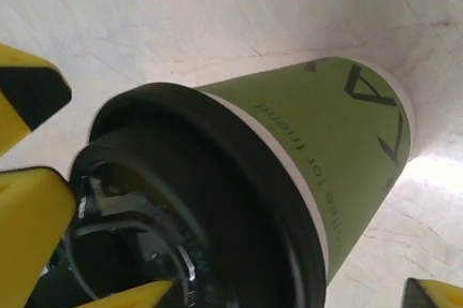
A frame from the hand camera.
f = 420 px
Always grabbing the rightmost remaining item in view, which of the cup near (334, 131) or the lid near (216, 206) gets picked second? The lid.
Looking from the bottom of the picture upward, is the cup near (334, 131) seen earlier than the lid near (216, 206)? No.
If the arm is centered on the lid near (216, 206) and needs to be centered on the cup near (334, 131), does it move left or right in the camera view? Right.
